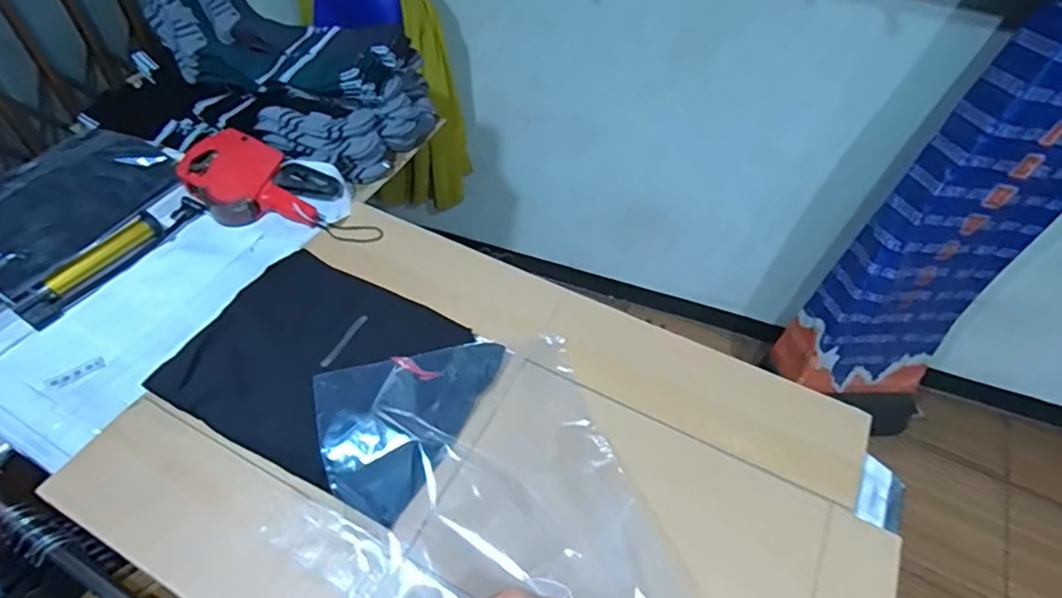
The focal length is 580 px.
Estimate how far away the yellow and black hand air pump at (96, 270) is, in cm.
76.3
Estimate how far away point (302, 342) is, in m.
0.647
